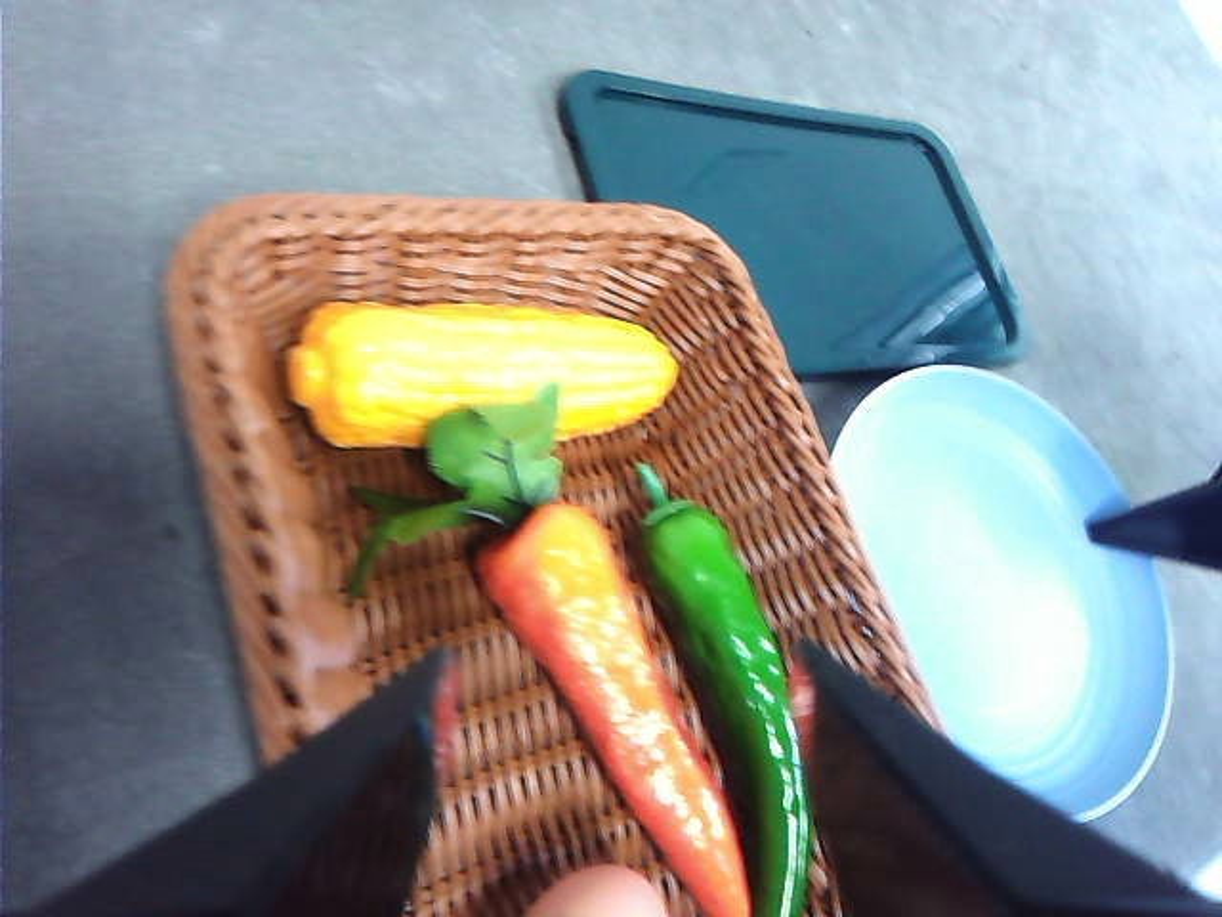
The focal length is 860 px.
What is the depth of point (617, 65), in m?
0.44
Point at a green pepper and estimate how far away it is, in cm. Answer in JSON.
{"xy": [722, 639], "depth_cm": 29.0}
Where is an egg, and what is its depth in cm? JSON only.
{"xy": [600, 889], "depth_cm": 24.0}
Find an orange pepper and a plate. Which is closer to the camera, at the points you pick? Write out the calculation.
Orange pepper: pixel (554, 577), depth ≈ 26.2 cm
Plate: pixel (1037, 629), depth ≈ 42.2 cm
Depths: 26.2 < 42.2
Closer to the camera: orange pepper
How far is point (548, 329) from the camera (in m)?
0.28
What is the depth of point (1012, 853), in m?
0.07
